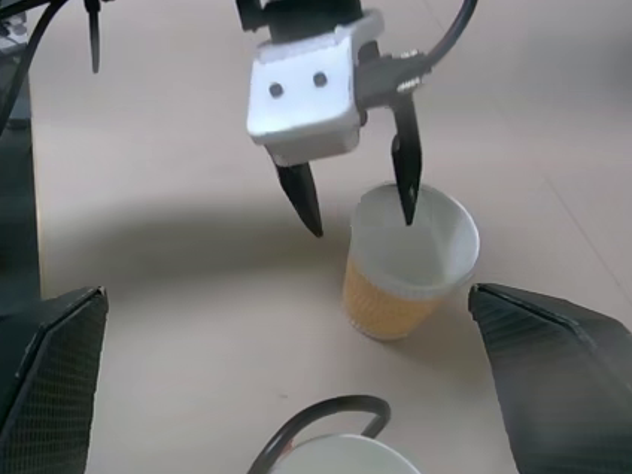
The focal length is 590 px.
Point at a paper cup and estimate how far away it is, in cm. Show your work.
Location: (435, 249)
Edge pixels: (349, 256), (472, 270)
Size in pixels = sqrt((472 - 349)**2 + (270 - 256)**2) = 124 px
Real size ~ 6.5 cm
Depth = focal length * real size / size in pixels = 590 * 6.5 / 124 = 30.9 cm
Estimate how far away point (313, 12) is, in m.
0.26
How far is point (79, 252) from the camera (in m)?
0.40
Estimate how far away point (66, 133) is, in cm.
45.7
